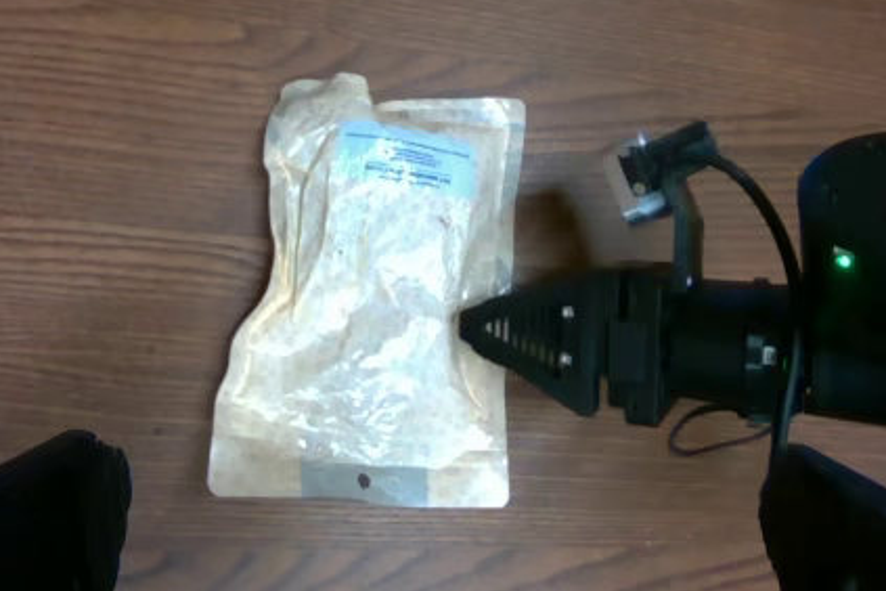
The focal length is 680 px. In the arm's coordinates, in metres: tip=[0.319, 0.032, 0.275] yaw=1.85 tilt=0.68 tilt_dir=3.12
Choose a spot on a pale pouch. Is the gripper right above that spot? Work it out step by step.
Pale pouch: at (359, 416)
Where the gripper would land: (316, 390)
Gap right in the image ~ 0.022 m
Gap up in the image ~ -0.013 m
Image right, in the arm's axes = (cos(yaw), sin(yaw)) = (cos(1.85), sin(1.85)) = (-0.276, 0.961)
Image up, in the arm's axes = (-sin(yaw), cos(yaw)) = (-0.961, -0.276)
Move = gap right * image right + gap up * image up = 0.022 * (-0.276, 0.961) + (-0.013) * (-0.961, -0.276) = (0.006, 0.025) m
Goal = tip + move = (0.319, 0.032) + (0.006, 0.025) = (0.325, 0.057) m
Distance to move = sqrt(0.006**2 + 0.025**2) = 0.026 m
Lined up (within 0.02 m)? 0.026 >= 0.02, so no
